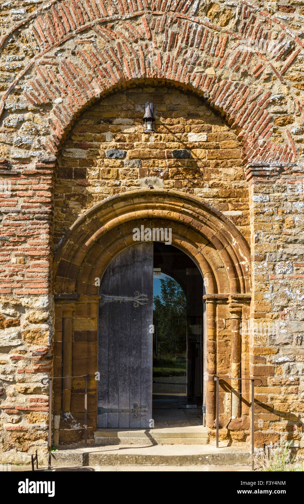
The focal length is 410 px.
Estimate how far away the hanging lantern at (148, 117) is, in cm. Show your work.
Endpoints: (148, 101), (147, 134)
Physical size: about 38.6 cm
Apparent size = sqrt((148 - 147)^2 + (134 - 101)^2) = 33 px
Depth = focal length * physical size / apparent size = 410 * 38.6 / 33 = 479.6 cm
